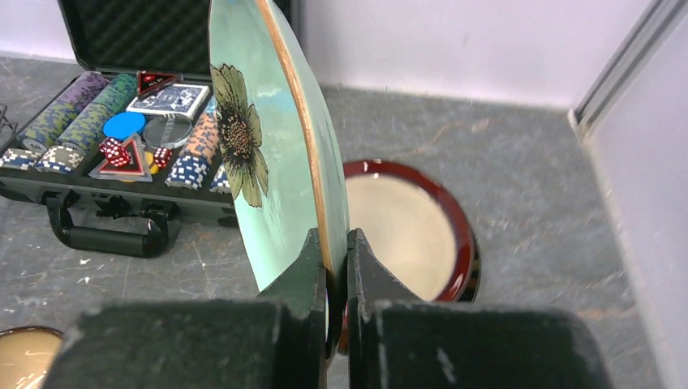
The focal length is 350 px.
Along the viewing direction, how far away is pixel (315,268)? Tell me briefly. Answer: The depth at pixel (315,268) is 98 mm.
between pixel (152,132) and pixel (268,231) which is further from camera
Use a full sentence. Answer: Of pixel (152,132) and pixel (268,231), the more remote from the camera is pixel (152,132).
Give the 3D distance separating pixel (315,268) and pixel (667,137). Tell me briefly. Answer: The distance from pixel (315,268) to pixel (667,137) is 499 mm.
